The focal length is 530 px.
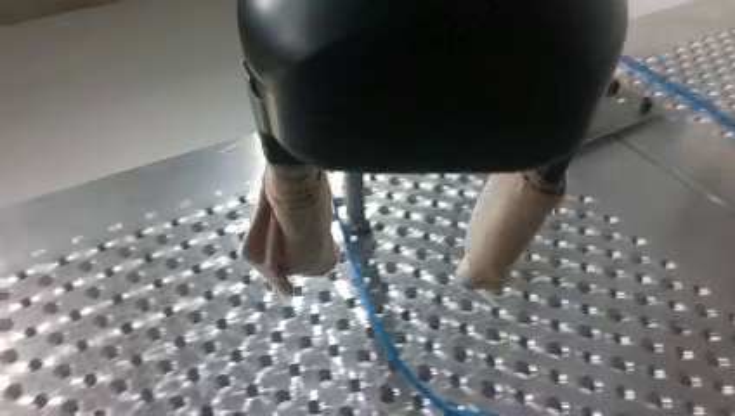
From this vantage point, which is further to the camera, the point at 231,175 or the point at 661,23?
the point at 661,23

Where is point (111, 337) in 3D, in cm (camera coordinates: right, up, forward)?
(-12.2, -5.2, 24.6)

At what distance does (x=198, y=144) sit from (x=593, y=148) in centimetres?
26.6

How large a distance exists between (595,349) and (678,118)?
0.226 metres

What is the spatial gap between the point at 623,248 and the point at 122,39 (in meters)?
0.432

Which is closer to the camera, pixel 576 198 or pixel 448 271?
pixel 448 271

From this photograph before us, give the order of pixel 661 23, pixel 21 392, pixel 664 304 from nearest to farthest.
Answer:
pixel 21 392 < pixel 664 304 < pixel 661 23

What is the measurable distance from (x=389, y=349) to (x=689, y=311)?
0.151 m

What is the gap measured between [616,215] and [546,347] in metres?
0.109

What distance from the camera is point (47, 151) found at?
34.6 cm

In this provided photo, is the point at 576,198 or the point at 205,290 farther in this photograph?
the point at 576,198

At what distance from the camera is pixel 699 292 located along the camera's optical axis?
10.76 inches

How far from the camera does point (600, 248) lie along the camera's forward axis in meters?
0.291

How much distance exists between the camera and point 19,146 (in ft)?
1.146

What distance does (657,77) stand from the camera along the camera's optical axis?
0.425 m

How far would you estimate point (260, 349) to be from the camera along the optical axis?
0.243 meters

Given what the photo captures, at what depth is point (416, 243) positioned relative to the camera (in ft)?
0.962

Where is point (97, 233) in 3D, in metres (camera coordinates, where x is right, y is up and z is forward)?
(-0.153, -0.005, 0.293)

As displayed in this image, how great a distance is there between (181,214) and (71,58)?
23.1cm

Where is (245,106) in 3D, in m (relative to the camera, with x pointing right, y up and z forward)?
(-0.094, 0.087, 0.388)

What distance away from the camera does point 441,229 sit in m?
0.302

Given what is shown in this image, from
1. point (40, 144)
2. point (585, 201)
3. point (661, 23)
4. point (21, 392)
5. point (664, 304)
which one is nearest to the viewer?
point (21, 392)

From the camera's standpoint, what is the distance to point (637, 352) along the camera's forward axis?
244 mm
